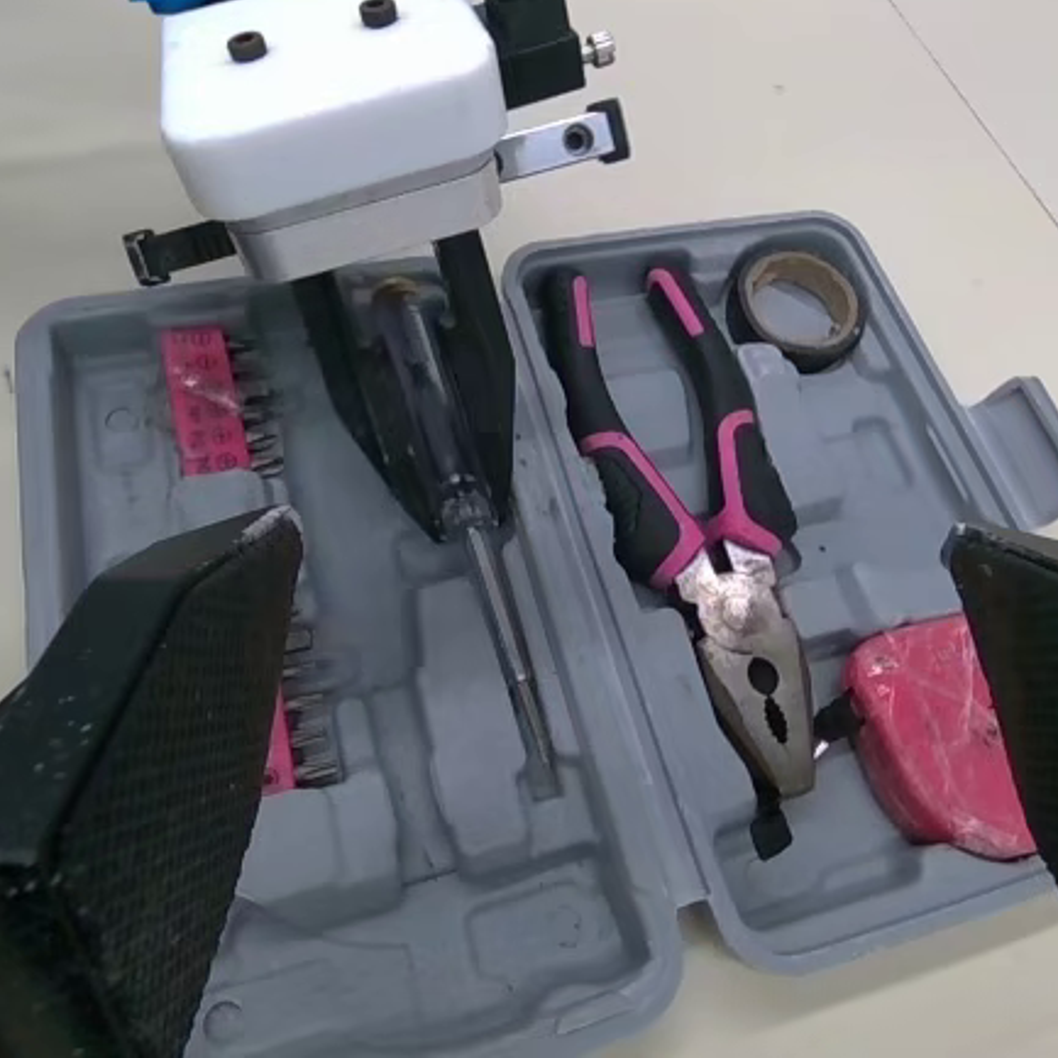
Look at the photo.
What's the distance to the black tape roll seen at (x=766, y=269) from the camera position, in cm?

around 29.6 cm

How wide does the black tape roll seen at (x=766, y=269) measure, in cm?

around 4.1 cm

